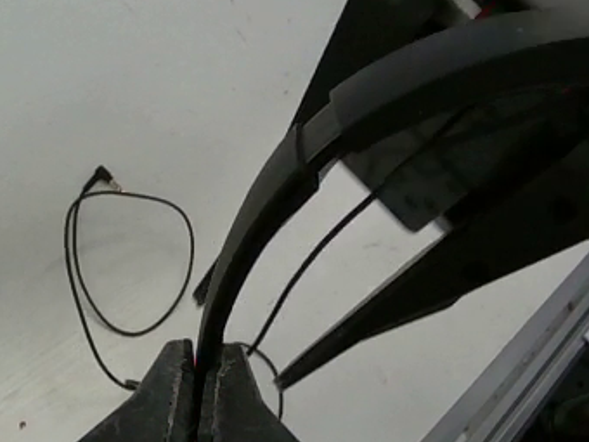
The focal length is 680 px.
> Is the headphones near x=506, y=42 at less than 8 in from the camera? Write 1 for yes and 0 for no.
1
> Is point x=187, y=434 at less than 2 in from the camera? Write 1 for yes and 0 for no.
0
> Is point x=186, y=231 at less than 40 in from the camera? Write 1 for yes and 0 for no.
1
